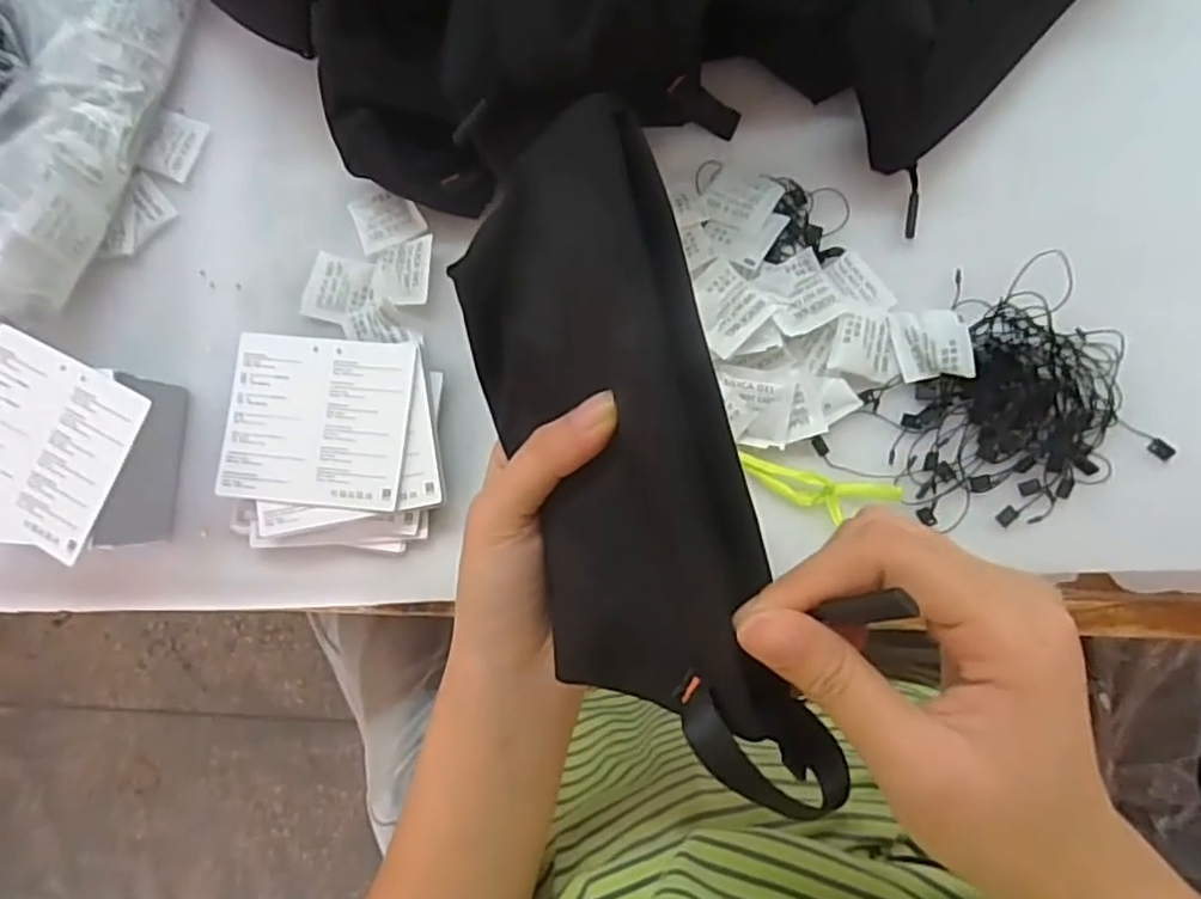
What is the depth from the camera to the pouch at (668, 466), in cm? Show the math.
Opposite edges: (564, 111), (790, 817)
True span parallel to the image plane ≈ 23.2 cm
Span in pixels = √((790 - 564)² + (817 - 111)²) = 741 px
Focal length ≈ 750 px
Depth = focal length · true span / span in pixels = 750 · 23.2 / 741 = 23.5 cm
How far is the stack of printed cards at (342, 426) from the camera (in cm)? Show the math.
Opposite edges: (216, 475), (442, 475)
True span parallel to the image plane ≈ 12.4 cm
Span in pixels = 442 - 216 = 226 px
Depth = focal length · true span / span in pixels = 750 · 12.4 / 226 = 41.2 cm
